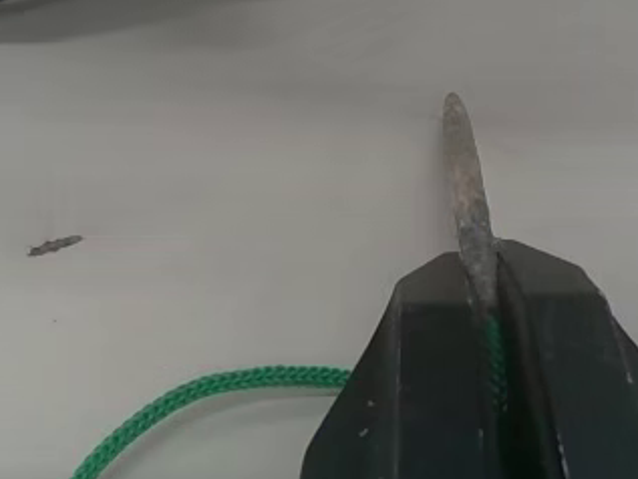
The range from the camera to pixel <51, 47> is 16.9 centimetres.
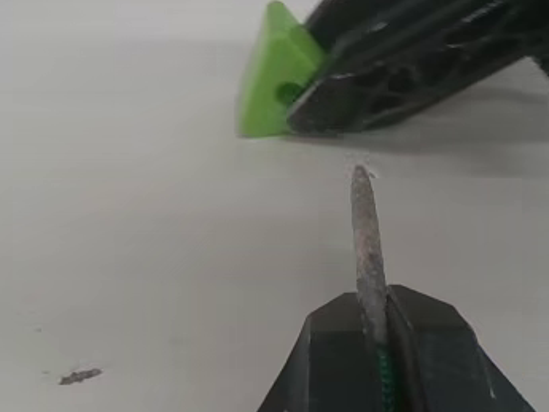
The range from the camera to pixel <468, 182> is 17.1 centimetres.
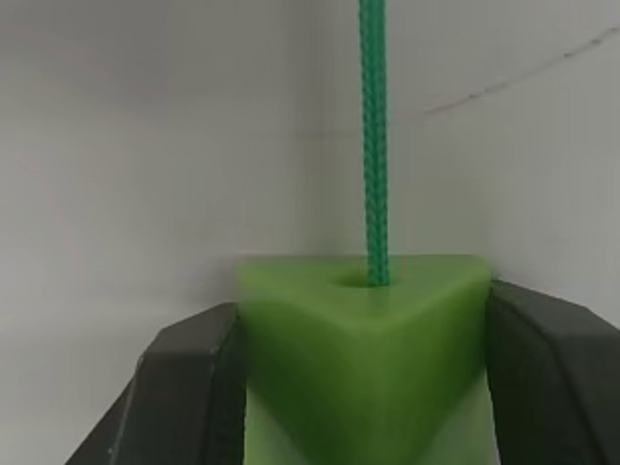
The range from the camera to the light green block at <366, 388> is 8.2 centimetres.
